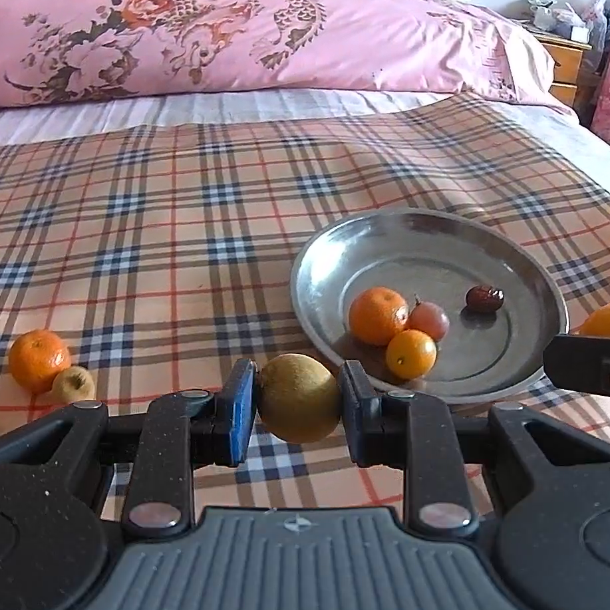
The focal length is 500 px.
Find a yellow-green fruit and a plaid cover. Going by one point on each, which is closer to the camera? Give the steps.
Yellow-green fruit: pixel (298, 388), depth ~ 13.3 cm
Plaid cover: pixel (154, 247), depth ~ 42.0 cm
Compare the depths: 13.3 < 42.0
Closer to the camera: yellow-green fruit
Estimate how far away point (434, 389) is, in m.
0.31
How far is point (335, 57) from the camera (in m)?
0.88
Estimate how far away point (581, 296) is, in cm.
37.9
